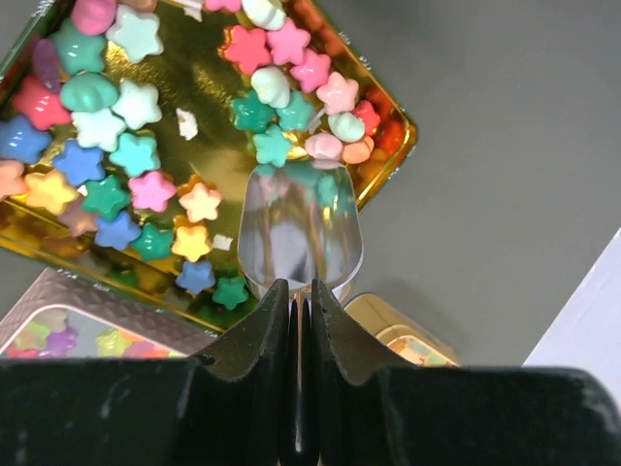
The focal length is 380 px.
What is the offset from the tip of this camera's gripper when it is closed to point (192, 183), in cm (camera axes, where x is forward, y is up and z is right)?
(7.0, 5.1, -6.4)

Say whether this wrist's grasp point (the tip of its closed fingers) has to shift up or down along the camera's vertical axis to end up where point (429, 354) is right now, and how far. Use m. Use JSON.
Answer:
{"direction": "down", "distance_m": 0.100}

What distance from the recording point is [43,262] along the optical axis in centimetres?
17.8

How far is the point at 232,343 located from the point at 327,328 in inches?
0.93

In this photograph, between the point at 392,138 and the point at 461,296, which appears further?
the point at 461,296

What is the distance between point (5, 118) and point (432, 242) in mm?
301

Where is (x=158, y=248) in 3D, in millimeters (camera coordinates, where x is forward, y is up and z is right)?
(218, -7, -87)

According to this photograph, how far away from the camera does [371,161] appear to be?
233 mm

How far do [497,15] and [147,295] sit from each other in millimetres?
294

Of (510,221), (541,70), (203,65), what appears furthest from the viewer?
(510,221)

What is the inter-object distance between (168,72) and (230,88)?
0.105 ft

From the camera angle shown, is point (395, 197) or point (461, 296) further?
point (461, 296)

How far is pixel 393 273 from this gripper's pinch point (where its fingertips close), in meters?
0.200

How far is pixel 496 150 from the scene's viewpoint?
31.7 cm

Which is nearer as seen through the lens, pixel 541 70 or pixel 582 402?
pixel 582 402

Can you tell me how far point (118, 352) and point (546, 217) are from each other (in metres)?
0.404

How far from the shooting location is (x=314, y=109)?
21.8 cm

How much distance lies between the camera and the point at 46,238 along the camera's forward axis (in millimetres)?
186

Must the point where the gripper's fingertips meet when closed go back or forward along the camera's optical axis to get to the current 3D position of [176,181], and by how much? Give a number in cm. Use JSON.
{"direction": "forward", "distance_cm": 6.6}

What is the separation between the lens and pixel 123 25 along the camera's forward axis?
169 millimetres

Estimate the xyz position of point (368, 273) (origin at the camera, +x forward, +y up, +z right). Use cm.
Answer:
(32.2, -3.1, 4.9)

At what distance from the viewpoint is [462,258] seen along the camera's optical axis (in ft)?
1.182

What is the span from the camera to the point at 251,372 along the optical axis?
0.209 ft

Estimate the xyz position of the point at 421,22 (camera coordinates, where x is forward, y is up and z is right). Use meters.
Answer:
(0.243, 0.138, 0.072)

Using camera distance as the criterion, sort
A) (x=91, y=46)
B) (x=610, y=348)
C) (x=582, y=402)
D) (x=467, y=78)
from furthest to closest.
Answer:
(x=610, y=348) → (x=467, y=78) → (x=91, y=46) → (x=582, y=402)

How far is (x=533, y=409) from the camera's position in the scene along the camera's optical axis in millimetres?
31

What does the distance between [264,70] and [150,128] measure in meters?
0.068
